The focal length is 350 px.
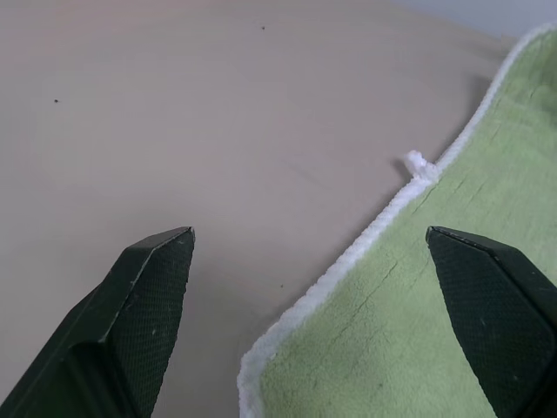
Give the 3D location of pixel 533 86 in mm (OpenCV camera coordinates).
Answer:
(250, -121, 331)

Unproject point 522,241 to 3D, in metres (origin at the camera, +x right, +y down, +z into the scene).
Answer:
(0.163, 0.021, 0.227)

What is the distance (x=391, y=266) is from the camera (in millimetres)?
196

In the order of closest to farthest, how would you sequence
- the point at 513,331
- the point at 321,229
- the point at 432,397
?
the point at 513,331 → the point at 432,397 → the point at 321,229

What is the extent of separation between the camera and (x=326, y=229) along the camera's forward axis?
0.701ft

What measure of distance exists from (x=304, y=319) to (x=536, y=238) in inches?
7.01

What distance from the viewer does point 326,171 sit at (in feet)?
0.83

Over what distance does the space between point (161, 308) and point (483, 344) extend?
7.2cm

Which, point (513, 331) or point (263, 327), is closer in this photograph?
point (513, 331)

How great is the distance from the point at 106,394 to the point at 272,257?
0.14 meters

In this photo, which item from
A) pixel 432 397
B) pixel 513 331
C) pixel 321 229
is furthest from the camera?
pixel 321 229

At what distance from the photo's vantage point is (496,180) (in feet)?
0.87

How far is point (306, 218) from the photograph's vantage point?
21.9 cm

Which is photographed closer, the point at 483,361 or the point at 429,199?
the point at 483,361

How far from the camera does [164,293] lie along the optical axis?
79mm

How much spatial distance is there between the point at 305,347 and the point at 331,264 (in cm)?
5.3

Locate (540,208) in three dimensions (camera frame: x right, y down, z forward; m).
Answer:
(0.195, -0.001, 0.252)

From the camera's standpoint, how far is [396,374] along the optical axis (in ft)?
0.50

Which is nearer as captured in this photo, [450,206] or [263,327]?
[263,327]

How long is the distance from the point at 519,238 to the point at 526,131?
0.14m

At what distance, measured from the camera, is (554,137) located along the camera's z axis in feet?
1.00

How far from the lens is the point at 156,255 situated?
0.247ft

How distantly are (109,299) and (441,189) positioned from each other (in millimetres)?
243
